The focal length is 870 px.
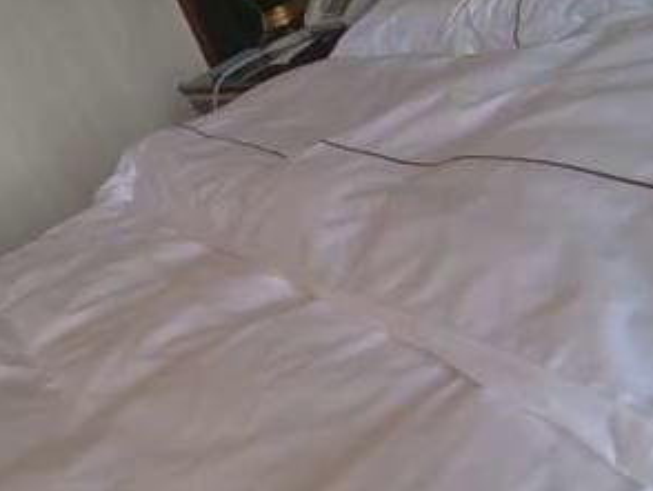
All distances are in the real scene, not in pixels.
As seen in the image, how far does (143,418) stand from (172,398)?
0.103ft

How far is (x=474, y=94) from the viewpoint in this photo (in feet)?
3.191

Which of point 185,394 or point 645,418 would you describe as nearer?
point 645,418

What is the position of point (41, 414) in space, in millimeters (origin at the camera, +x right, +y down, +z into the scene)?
(-297, 176, 876)

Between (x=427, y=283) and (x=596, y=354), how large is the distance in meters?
0.192

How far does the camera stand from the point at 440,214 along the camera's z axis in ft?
2.500

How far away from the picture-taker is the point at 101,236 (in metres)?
1.450

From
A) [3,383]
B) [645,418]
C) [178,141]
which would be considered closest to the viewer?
[645,418]

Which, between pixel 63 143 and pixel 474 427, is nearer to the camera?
pixel 474 427

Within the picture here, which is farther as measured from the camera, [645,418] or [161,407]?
[161,407]

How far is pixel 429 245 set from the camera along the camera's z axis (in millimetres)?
736

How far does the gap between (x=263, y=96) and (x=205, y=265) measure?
0.579 meters

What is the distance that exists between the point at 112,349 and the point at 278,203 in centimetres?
24.7

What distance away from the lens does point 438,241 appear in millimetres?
733

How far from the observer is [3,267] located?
152.9 centimetres

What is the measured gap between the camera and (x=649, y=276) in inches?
22.19

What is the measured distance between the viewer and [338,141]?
3.465ft

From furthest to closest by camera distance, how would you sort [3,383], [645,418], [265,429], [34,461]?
[3,383]
[34,461]
[265,429]
[645,418]

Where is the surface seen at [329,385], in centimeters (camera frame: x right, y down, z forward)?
(0.2, 11.3, 69.1)

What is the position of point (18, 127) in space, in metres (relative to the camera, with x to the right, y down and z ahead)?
(-1.233, -0.470, 3.456)

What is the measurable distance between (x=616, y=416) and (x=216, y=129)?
1065mm

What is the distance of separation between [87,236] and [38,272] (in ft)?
0.372

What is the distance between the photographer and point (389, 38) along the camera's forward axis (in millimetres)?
1698
